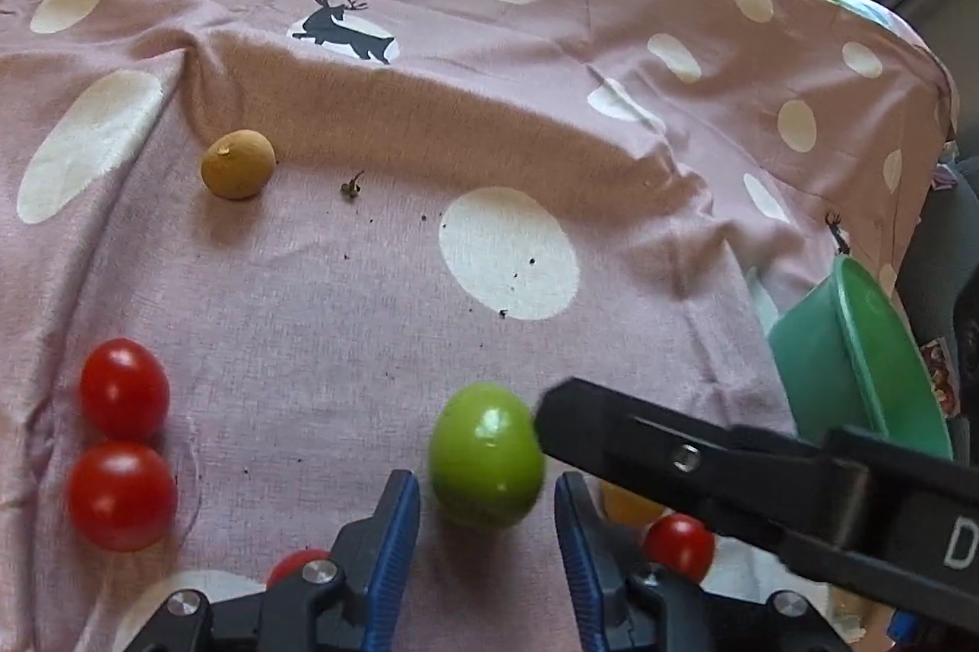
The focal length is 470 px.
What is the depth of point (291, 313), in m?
0.14
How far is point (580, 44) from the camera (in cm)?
31.8
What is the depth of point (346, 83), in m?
0.16
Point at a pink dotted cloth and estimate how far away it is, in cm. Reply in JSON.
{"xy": [357, 297], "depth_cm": 15.5}
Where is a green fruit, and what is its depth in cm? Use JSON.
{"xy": [486, 454], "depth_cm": 11.3}
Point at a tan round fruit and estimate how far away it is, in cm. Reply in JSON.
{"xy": [237, 164], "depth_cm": 13.3}
